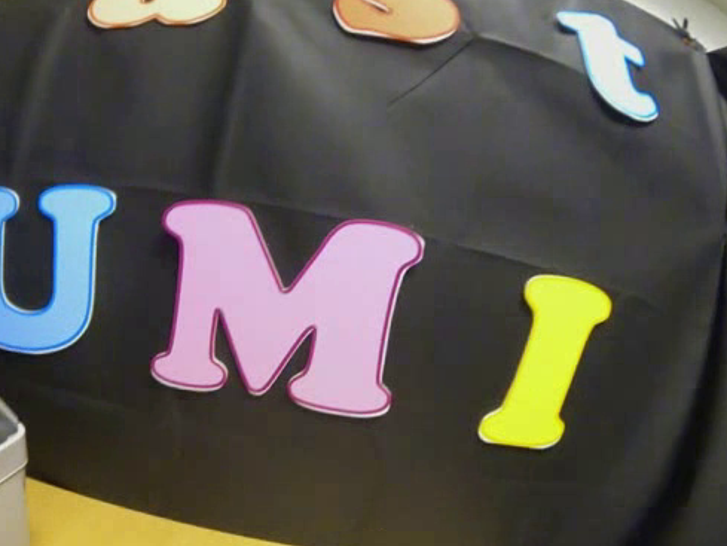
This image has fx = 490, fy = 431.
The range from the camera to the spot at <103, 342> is 0.662 m.
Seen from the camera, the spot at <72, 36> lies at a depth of 0.627 m.
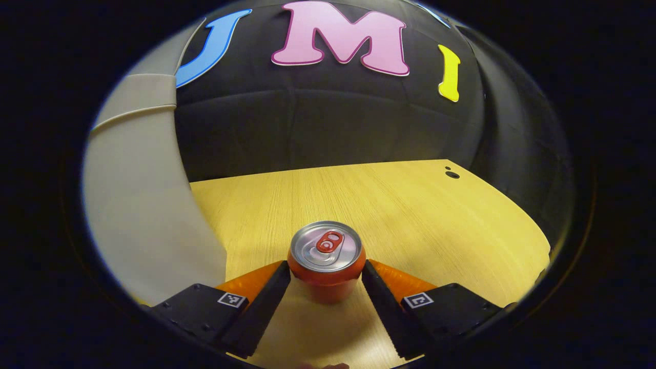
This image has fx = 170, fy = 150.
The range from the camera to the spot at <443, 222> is 0.282 m.
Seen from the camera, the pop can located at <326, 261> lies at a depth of 0.110 m.
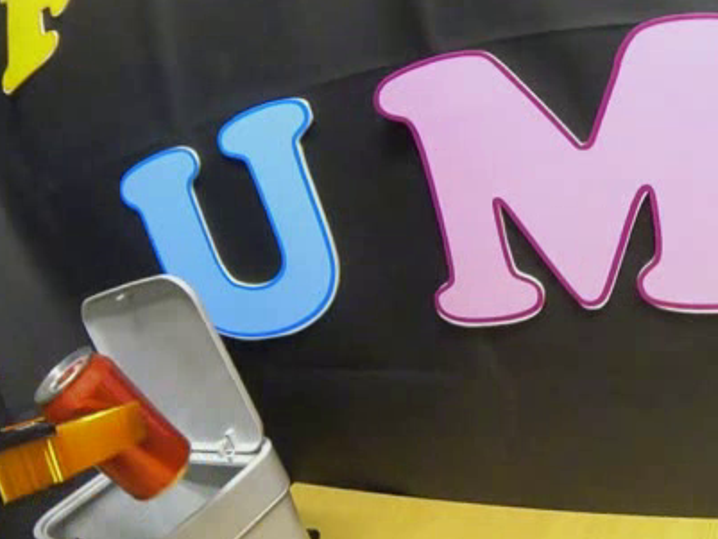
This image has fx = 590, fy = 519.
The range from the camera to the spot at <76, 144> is 0.854 m.
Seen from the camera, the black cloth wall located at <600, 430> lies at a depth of 0.555 m.
